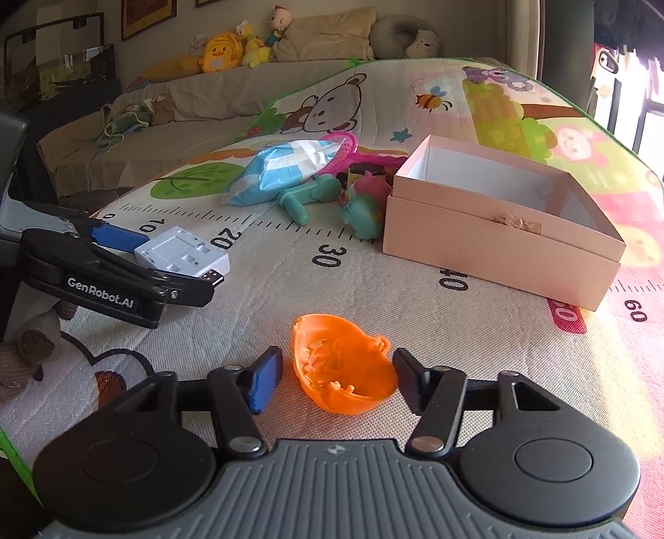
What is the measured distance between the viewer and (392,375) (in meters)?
0.122

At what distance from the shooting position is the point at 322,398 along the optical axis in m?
0.121

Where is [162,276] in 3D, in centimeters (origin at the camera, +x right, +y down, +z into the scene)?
(-9.5, -0.1, 15.1)

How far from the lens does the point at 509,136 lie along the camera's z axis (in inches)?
17.53

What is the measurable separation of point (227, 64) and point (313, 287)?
5.578ft

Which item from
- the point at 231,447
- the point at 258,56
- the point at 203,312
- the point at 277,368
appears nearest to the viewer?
the point at 231,447

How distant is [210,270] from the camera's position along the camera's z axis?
0.209m

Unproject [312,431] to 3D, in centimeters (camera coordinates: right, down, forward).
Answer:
(-1.1, 7.3, 13.4)

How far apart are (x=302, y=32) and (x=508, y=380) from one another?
5.228 ft

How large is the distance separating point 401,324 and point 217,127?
1272 mm

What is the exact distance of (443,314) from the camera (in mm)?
200

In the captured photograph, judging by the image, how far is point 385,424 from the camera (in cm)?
13.6

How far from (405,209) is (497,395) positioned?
0.555 ft

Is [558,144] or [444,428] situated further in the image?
[558,144]

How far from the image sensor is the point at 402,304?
0.679ft

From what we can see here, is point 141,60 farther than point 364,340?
Yes

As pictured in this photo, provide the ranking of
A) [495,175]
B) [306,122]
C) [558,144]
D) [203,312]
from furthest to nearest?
[306,122], [558,144], [495,175], [203,312]

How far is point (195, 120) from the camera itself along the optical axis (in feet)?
4.657

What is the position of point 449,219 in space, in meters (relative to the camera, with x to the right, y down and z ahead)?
(0.083, -0.043, 0.212)

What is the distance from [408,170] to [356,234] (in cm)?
7.6

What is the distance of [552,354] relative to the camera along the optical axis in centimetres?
16.6

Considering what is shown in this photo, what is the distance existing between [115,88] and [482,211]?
279.6 centimetres

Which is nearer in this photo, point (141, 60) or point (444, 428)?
point (444, 428)
